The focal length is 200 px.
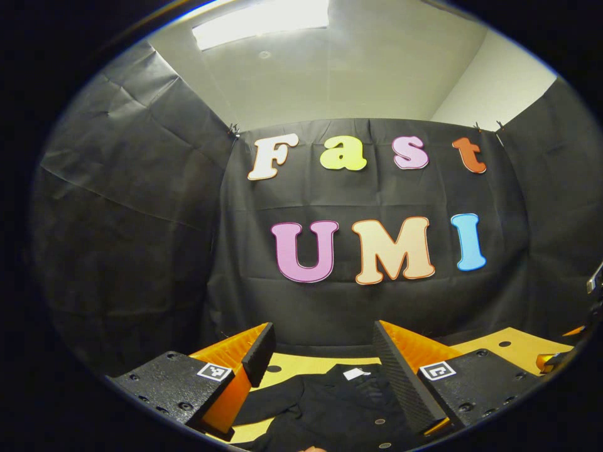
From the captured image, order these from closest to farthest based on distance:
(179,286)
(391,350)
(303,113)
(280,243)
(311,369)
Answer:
1. (391,350)
2. (311,369)
3. (179,286)
4. (280,243)
5. (303,113)

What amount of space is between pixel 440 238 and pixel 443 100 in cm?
233.0

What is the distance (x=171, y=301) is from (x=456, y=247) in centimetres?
118.7

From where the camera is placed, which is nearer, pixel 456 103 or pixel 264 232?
pixel 264 232

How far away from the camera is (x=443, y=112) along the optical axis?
5.294ft

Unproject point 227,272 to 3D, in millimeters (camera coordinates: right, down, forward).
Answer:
(-384, 262, 943)

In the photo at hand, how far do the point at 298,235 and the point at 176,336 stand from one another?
0.732 m

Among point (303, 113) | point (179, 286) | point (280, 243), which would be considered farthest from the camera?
point (303, 113)

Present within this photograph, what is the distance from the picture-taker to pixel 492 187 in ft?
2.091

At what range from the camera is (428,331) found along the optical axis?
62.2cm

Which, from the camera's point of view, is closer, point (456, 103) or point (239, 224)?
point (239, 224)

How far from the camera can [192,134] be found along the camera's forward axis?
0.760 metres

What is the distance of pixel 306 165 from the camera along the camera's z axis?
954mm

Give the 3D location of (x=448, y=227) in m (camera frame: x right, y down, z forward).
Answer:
(0.622, 0.005, 0.681)

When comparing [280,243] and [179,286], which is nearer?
[179,286]

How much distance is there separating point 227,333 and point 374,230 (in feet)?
2.991

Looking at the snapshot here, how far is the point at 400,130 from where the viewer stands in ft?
2.810

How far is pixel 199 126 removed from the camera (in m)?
0.798

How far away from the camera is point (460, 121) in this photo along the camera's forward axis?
4.405ft

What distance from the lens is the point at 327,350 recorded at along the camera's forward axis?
28.15 inches

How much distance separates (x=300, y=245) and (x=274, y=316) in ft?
1.286

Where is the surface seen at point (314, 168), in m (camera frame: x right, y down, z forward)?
(0.058, -0.318, 0.935)

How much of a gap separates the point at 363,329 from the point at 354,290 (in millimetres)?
205
